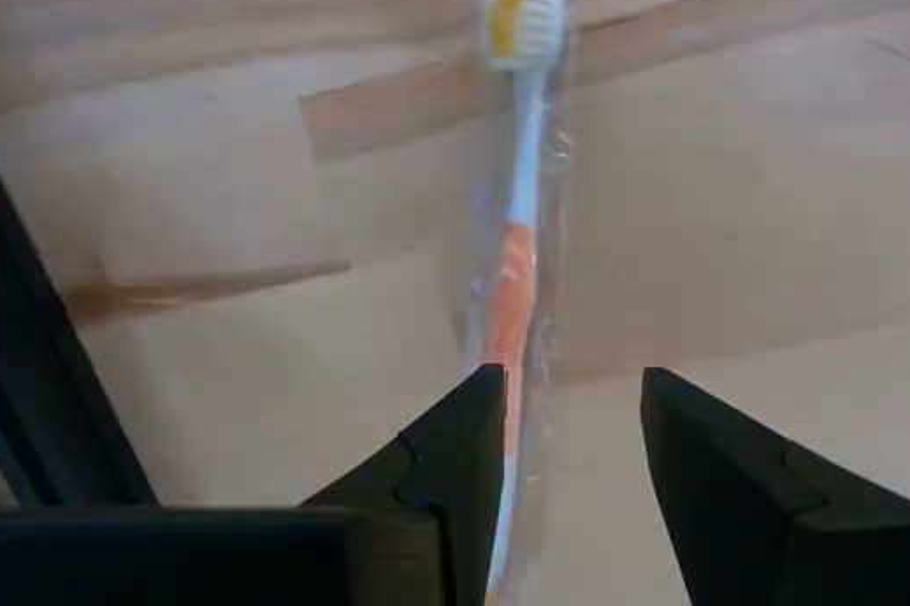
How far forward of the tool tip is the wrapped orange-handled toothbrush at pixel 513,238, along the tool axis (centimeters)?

4.7 cm

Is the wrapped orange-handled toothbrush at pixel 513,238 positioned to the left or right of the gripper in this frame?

Left

